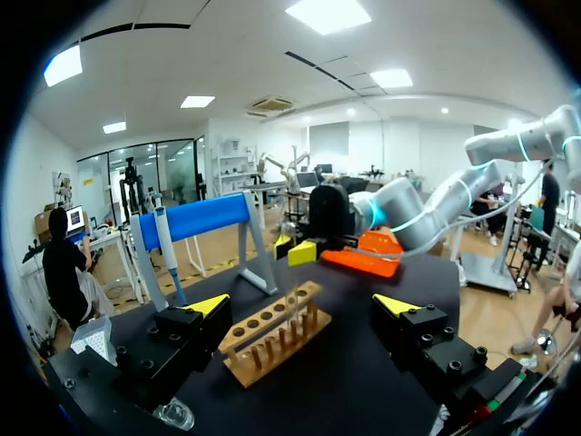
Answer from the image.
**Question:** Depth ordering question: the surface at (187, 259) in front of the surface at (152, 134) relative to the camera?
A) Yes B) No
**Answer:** A

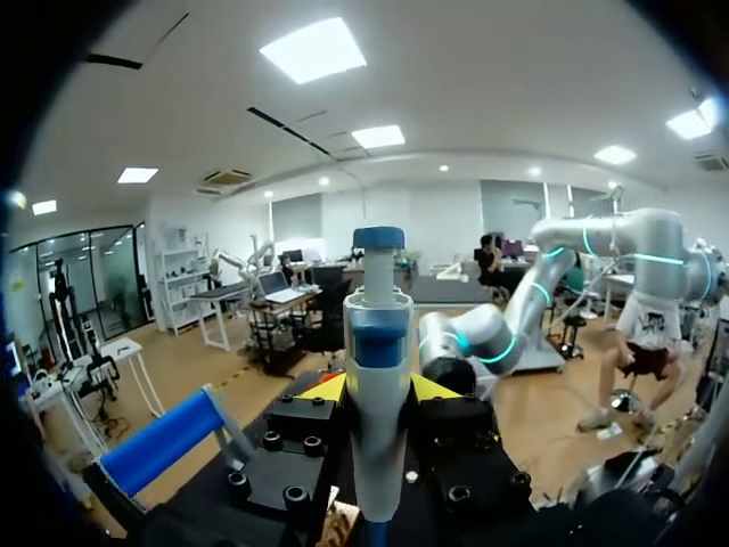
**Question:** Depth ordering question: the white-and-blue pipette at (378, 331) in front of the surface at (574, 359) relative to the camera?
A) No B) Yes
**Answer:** B

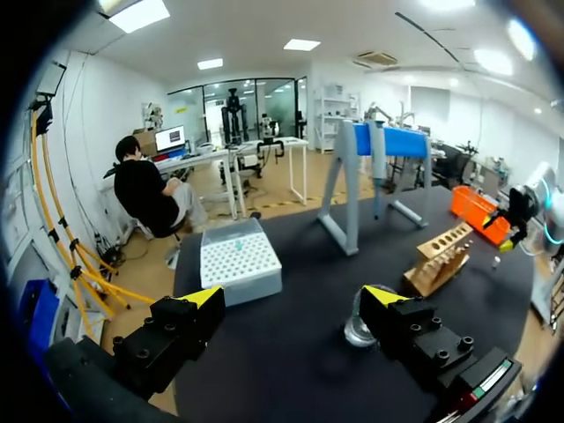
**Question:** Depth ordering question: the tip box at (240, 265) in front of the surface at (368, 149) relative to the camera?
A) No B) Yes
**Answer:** B

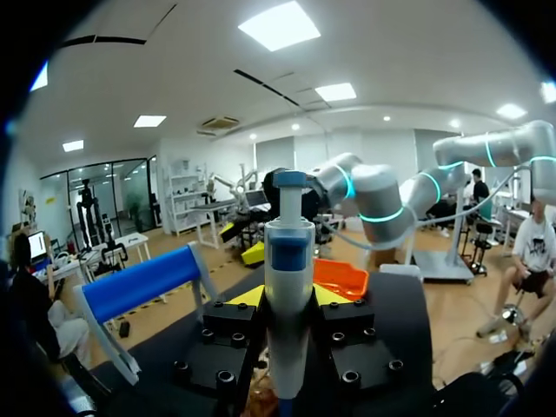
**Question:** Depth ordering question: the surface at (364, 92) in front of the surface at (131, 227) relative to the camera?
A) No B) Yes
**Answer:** B

